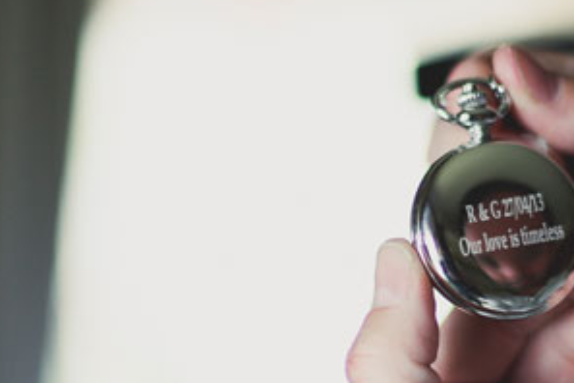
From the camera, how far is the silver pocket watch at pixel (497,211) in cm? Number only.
45.5
